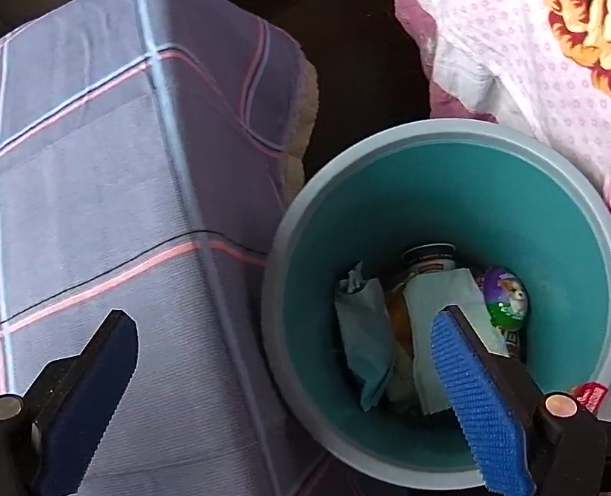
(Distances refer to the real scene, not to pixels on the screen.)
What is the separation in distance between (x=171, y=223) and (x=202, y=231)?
0.02 meters

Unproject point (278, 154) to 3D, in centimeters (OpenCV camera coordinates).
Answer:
(-3.0, -10.4, 49.9)

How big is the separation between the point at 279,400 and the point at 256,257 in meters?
0.10

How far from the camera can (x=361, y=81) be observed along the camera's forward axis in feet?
2.96

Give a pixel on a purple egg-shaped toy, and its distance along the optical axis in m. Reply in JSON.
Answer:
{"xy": [507, 296], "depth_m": 0.404}

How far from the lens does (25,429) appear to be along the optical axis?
7.0cm

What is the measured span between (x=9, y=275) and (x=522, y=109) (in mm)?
411

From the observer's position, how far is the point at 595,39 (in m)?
0.21

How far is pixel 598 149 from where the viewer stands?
256 millimetres

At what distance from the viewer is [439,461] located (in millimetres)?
242

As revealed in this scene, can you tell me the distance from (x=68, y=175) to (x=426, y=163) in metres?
0.26

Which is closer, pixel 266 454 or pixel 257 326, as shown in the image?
pixel 266 454

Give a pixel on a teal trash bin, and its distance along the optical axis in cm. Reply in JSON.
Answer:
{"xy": [572, 209], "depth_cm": 26.9}

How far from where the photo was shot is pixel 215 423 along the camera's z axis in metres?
0.21

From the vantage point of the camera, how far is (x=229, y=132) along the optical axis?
0.35 meters

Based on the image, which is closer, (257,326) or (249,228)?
(257,326)

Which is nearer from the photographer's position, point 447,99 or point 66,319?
point 66,319

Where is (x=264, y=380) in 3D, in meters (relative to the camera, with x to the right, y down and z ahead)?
(-0.023, 0.076, 0.252)

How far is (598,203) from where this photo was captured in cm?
24.6
